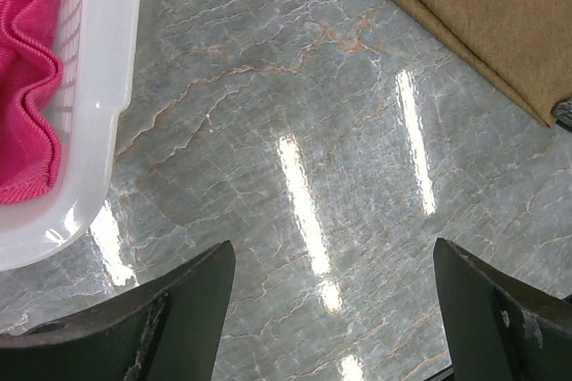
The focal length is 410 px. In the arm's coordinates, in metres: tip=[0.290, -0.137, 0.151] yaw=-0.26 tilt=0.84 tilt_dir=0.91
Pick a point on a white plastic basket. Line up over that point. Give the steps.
White plastic basket: at (95, 42)
Where the gripper would land: (253, 202)
Gap right in the image ≈ -0.076 m
Gap up in the image ≈ 0.074 m
Image right, in the arm's axes = (cos(yaw), sin(yaw)) = (cos(-0.26), sin(-0.26)) = (0.966, -0.257)
Image up, in the arm's axes = (-sin(yaw), cos(yaw)) = (0.257, 0.966)
Move = gap right × image right + gap up × image up = -0.076 × (0.966, -0.257) + 0.074 × (0.257, 0.966) = (-0.054, 0.091) m
Target = tip + move = (0.290, -0.137) + (-0.054, 0.091) = (0.236, -0.046) m
Length of the move = √((-0.054)² + 0.091²) = 0.106 m
Already lined up (within 0.02 m)? 0.106 ≥ 0.02, so no
